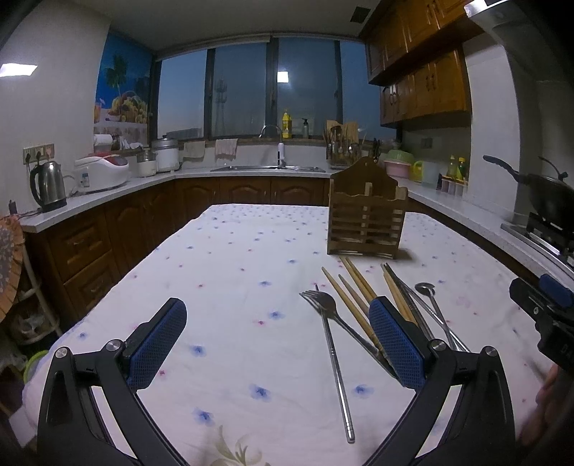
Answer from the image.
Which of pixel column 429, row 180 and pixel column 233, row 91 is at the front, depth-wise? Pixel column 429, row 180
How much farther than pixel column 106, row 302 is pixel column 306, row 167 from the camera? About 152.9 cm
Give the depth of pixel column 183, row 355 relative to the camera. About 18.3 cm
